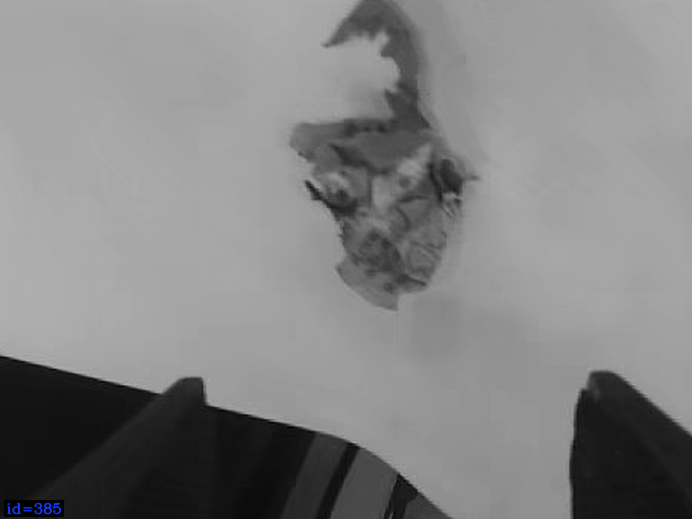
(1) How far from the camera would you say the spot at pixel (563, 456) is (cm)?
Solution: approximately 23.1 cm
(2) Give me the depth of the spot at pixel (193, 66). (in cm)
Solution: approximately 20.2 cm
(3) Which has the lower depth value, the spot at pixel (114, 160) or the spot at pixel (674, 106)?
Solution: the spot at pixel (674, 106)
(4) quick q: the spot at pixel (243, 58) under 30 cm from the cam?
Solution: yes
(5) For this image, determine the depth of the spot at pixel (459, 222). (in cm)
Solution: approximately 20.7 cm
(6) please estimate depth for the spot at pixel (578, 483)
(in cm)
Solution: approximately 11.4 cm
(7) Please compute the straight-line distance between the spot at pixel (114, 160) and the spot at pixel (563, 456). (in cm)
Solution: approximately 16.2 cm
